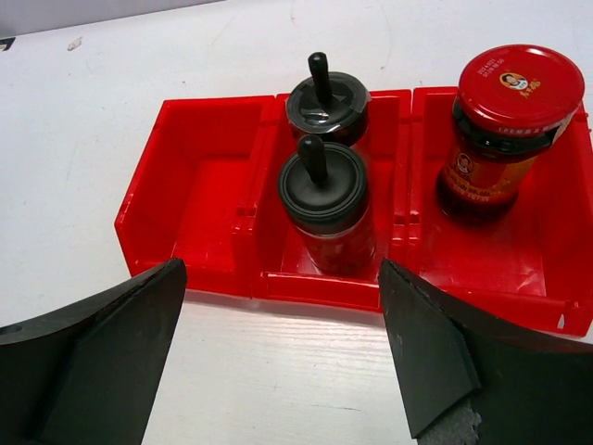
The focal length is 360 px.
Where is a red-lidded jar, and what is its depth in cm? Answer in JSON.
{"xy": [520, 96], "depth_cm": 20.5}
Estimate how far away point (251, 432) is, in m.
0.287
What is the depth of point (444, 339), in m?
0.084
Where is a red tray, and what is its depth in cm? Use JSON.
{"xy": [202, 204], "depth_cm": 39.5}
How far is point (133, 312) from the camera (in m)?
0.104
